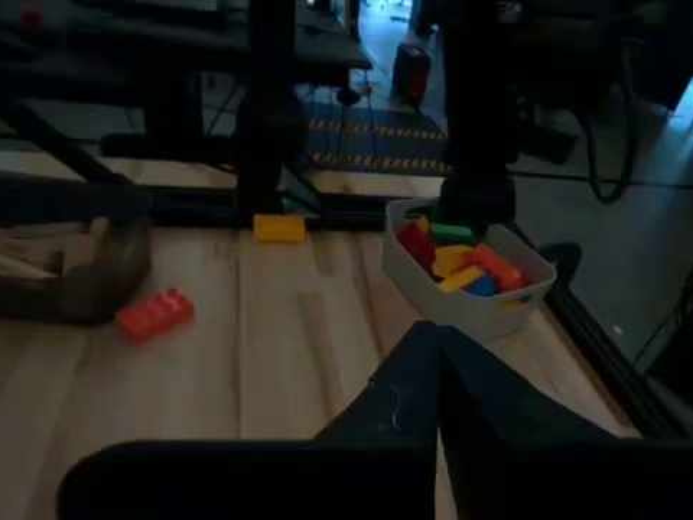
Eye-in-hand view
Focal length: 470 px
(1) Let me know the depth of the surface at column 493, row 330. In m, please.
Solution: 0.514 m.
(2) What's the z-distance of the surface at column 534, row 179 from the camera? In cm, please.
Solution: 315.8 cm.
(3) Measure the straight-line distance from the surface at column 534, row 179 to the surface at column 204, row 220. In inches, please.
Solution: 117.3 in.
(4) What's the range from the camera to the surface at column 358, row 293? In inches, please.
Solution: 22.4 in.
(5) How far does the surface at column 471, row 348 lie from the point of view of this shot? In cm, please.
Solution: 8.9 cm.
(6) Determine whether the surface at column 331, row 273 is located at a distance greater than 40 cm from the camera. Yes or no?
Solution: Yes.
